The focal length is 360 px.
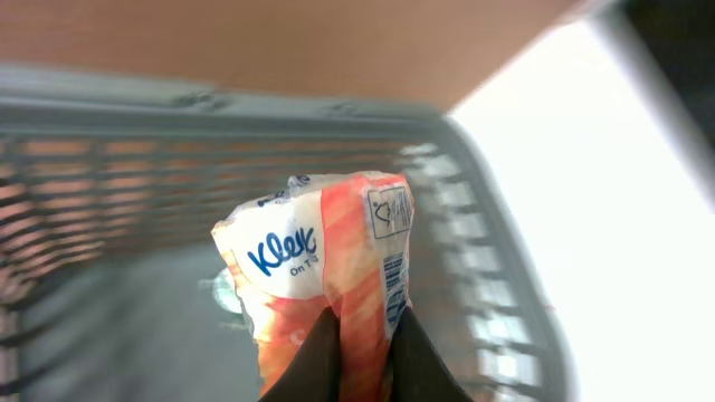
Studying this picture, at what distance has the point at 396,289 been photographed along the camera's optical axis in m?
0.081

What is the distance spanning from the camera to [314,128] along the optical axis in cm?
27.1

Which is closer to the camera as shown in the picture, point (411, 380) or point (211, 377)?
point (411, 380)

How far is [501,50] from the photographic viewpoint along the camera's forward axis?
500 mm

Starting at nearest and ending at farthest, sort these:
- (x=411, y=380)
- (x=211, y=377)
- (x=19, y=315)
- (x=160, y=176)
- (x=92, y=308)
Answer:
(x=411, y=380), (x=160, y=176), (x=19, y=315), (x=92, y=308), (x=211, y=377)

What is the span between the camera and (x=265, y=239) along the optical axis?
91mm

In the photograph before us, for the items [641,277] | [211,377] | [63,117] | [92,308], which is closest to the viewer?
[63,117]

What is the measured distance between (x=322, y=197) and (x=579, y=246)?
50.9cm

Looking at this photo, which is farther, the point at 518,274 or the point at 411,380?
the point at 518,274

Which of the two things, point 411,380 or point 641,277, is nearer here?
point 411,380

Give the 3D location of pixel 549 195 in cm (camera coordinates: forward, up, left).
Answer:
(51.4, 0.8, -26.9)

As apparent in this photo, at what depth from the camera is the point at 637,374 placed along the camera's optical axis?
0.443 metres

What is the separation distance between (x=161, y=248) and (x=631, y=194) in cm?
54.9

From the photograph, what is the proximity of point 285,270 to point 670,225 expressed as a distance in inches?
19.43

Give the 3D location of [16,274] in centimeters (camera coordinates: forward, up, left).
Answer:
(28.9, -5.8, 27.7)

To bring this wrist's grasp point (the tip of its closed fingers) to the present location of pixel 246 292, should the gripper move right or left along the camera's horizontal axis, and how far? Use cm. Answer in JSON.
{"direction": "left", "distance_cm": 3.0}

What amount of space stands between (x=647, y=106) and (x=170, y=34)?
0.515 metres

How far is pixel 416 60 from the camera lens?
0.446 meters

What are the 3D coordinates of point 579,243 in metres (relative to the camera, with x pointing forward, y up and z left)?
(0.486, -0.057, -0.296)

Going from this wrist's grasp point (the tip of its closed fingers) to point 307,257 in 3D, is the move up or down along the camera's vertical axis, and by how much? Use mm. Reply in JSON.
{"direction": "up", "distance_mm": 21}

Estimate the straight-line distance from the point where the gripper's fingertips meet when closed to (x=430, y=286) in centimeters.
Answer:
33.4

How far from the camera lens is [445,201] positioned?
38.7cm

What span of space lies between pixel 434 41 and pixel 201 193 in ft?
1.028

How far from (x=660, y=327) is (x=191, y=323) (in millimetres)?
536

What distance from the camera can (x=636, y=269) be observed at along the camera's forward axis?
1.436 feet

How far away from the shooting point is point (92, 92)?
19.3 cm

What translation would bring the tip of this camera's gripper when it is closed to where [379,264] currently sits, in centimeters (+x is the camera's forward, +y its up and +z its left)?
(-1.7, 2.0, -0.5)
